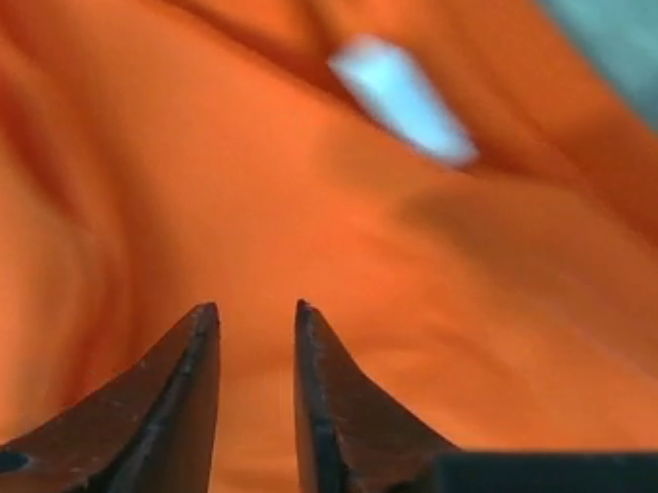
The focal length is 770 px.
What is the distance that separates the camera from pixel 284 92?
0.570 feet

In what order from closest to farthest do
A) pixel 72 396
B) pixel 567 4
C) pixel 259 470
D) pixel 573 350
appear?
1. pixel 567 4
2. pixel 573 350
3. pixel 259 470
4. pixel 72 396

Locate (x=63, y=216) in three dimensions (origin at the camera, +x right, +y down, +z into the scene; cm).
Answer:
(-8.4, -0.9, 23.6)

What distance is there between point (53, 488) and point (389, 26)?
4.67 inches

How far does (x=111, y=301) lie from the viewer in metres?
0.24

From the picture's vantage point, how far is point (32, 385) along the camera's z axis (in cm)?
27.7

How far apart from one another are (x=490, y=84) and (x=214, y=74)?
0.231ft

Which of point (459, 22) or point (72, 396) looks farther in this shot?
point (72, 396)

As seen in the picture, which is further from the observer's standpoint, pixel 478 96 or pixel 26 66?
pixel 26 66

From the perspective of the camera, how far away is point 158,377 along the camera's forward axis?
10.6 cm

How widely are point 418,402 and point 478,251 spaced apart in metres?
0.05

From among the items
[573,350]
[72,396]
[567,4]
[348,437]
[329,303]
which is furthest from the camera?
[72,396]

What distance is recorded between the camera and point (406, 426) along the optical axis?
90 millimetres

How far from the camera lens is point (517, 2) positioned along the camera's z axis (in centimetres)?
15.3

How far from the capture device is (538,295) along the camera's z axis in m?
0.17

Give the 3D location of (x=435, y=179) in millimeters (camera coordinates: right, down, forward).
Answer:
(22, -14, 161)

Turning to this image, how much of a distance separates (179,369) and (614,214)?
0.10m

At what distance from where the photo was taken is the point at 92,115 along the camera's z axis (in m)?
0.21

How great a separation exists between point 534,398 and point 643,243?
1.82 inches

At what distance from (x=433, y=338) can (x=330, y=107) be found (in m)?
0.06

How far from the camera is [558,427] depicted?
182 mm

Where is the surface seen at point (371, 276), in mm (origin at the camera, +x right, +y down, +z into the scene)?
(10, 7, 191)

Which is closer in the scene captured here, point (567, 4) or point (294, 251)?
point (567, 4)
